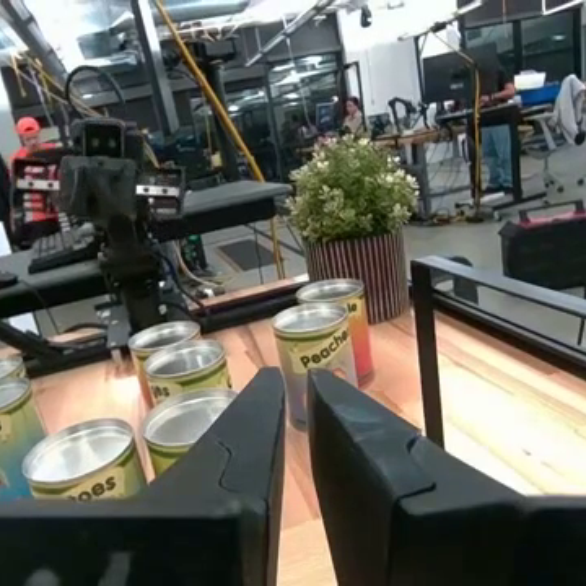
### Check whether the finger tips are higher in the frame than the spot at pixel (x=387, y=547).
Yes.

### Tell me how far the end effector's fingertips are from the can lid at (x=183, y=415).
It's 24.5 centimetres.

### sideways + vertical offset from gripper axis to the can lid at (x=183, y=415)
Move the gripper 5.5 centimetres left and 13.6 centimetres down.

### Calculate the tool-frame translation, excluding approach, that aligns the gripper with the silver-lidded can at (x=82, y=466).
Go 11.0 centimetres left and 14.5 centimetres down.

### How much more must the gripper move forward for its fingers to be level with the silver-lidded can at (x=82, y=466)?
15.7 centimetres from the fingertips.

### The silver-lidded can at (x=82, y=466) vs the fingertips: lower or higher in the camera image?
In the camera image, the silver-lidded can at (x=82, y=466) appears lower than the fingertips.

